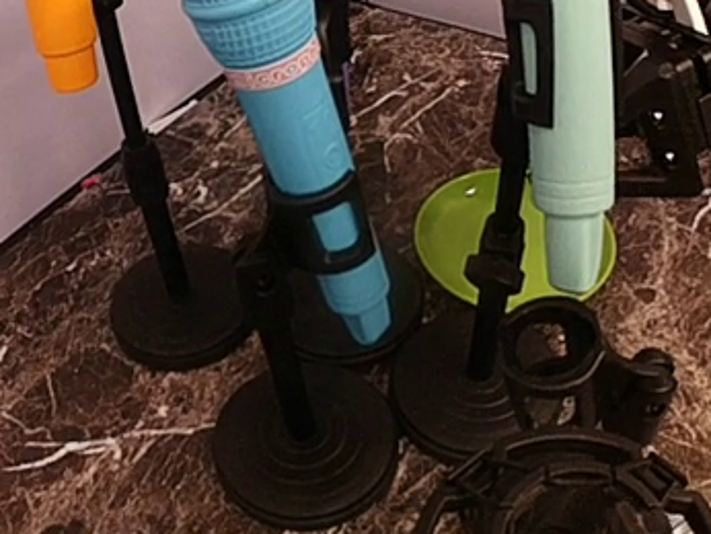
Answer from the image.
camera proximity point column 301, row 93 vs point column 298, row 259 = Point column 301, row 93
real distance point column 298, row 259 to point column 301, row 93 = 0.08 meters
Distance (point column 259, row 128, point column 280, row 218) = 0.04 meters
